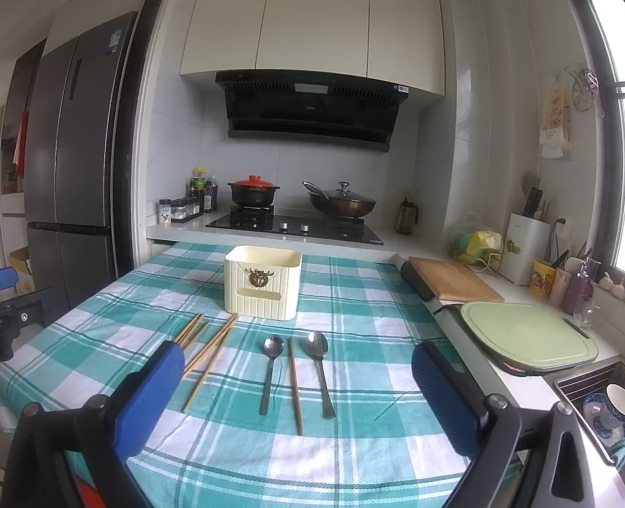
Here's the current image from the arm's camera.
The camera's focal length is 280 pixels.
**Question:** How far back from the lens is the spot at column 283, row 91?
**Answer:** roughly 120.0 centimeters

**Question:** distance camera the spot at column 431, row 387
**Answer:** roughly 9.3 centimeters

**Question:** what depth is the spot at column 283, row 121 at
**Answer:** roughly 132.6 centimeters

